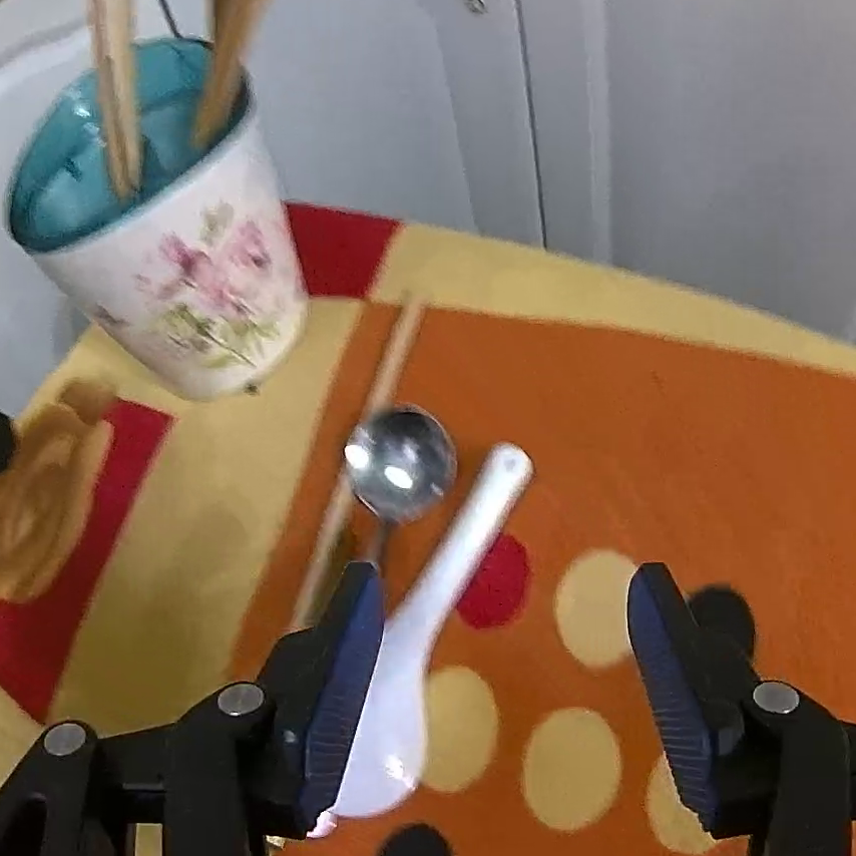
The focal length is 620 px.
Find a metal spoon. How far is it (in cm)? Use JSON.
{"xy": [398, 456], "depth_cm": 22.0}
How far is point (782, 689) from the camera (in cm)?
7.5
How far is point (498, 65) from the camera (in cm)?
49.7
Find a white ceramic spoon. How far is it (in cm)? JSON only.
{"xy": [392, 737], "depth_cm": 17.7}
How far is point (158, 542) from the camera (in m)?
0.235
